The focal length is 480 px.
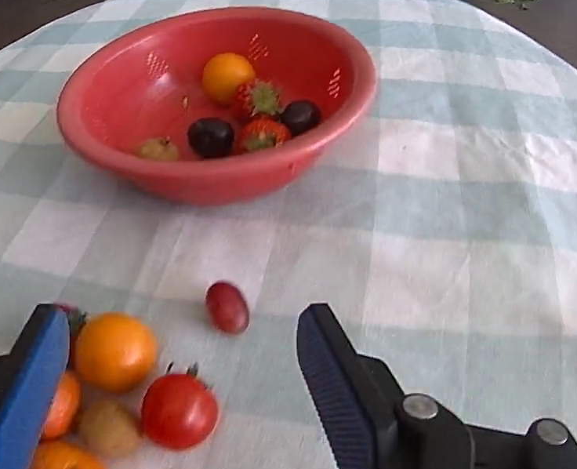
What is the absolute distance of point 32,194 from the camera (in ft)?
0.969

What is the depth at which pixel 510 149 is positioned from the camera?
30.5 cm

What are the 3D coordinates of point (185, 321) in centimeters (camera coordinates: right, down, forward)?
(-5.0, 4.4, 23.4)

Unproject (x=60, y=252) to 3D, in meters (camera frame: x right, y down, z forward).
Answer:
(-0.134, 0.013, 0.263)

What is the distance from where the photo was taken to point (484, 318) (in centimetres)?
22.7

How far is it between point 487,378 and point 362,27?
337 millimetres

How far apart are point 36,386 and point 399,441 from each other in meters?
0.071

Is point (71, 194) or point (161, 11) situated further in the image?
point (161, 11)

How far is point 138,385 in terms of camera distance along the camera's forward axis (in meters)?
0.200

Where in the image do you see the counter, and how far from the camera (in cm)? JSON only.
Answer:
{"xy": [532, 243], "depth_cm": 25.2}

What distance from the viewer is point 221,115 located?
339 mm

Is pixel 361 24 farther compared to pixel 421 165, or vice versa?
pixel 361 24

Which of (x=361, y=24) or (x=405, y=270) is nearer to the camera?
(x=405, y=270)

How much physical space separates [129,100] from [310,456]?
26.4 cm

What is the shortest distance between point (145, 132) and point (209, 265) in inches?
5.08

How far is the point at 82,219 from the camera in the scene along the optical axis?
0.280 meters

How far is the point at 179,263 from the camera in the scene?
257 millimetres

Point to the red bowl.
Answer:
(101, 125)

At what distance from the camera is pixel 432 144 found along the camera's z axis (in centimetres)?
31.1
